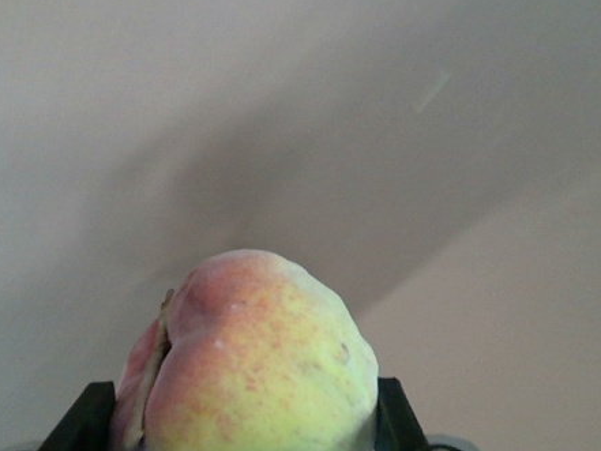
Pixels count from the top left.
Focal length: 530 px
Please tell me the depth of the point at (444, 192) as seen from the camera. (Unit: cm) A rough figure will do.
22 centimetres

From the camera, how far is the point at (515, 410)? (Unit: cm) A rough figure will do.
27 centimetres

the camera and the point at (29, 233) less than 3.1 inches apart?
nope

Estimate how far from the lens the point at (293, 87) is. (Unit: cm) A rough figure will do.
19 centimetres

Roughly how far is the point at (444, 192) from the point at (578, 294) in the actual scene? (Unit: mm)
89 millimetres

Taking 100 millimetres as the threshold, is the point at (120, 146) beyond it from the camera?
yep

